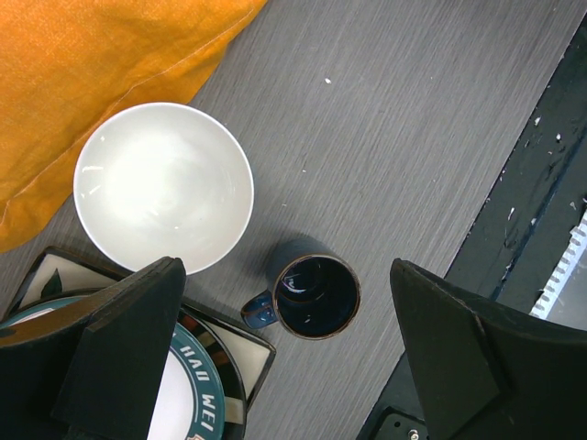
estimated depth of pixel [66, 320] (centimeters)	8.1
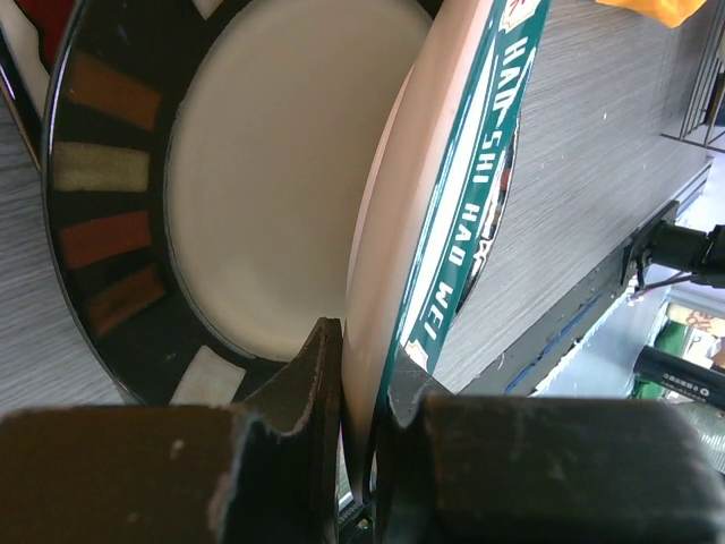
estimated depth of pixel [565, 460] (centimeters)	3.2
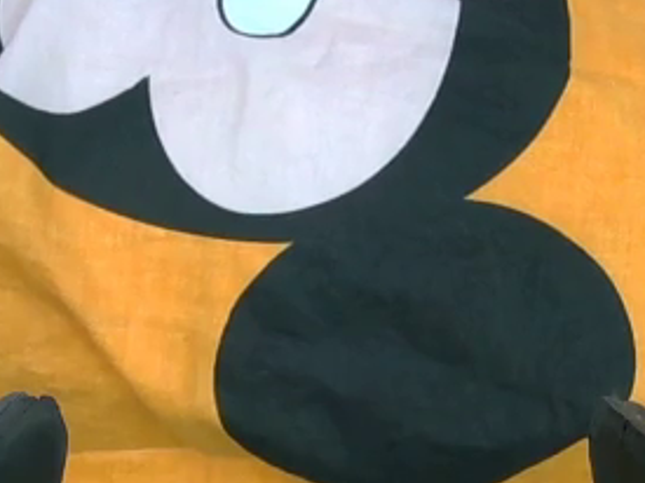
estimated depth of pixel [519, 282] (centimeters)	36.2
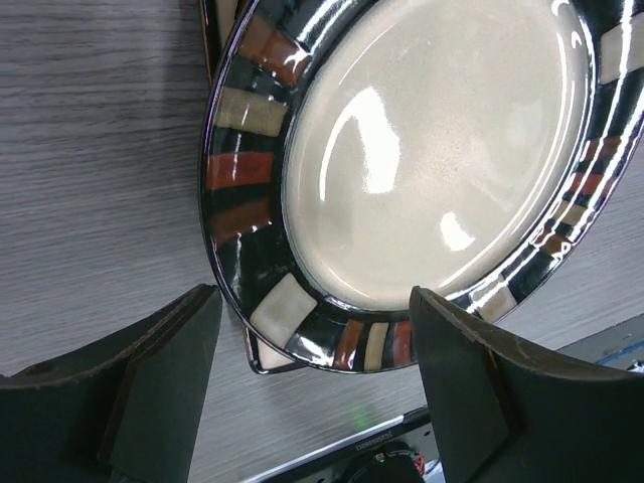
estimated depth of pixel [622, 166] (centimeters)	20.9
